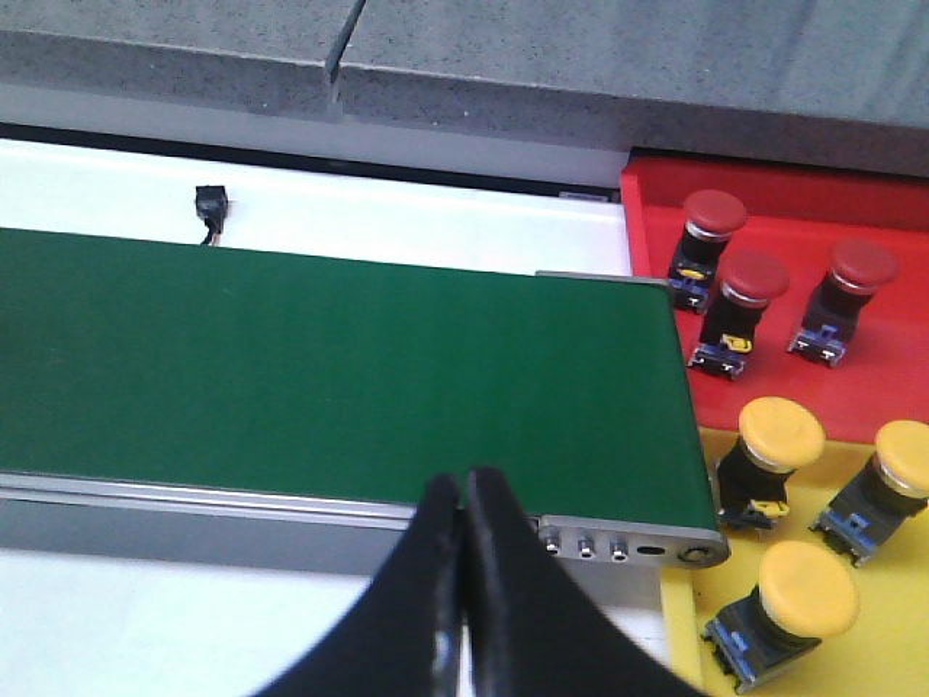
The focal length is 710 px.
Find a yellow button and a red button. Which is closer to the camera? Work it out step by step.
Yellow button: at (807, 588), depth ≈ 27.5 cm
Red button: at (717, 211), depth ≈ 43.6 cm
Comparison: 27.5 < 43.6
Closer: yellow button
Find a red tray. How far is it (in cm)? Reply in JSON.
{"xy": [801, 209], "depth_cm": 55.2}
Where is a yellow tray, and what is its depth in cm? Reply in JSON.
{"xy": [878, 659], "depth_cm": 33.3}
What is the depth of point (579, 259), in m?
0.52
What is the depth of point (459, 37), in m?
0.53
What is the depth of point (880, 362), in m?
0.46
